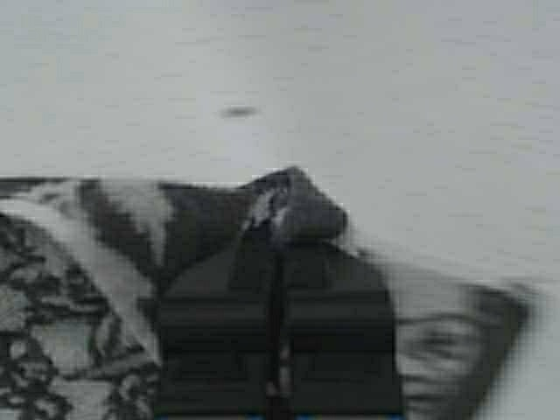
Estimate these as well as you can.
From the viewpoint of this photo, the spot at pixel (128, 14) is 33.9 centimeters away.
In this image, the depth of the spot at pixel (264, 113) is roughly 28.0 centimeters.
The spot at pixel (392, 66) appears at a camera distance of 28.1 centimeters.
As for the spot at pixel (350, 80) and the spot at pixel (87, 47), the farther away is the spot at pixel (87, 47).
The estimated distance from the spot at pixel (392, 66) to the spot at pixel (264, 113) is 6.7 centimeters.
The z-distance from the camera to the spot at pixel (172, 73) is 30.6 centimeters.
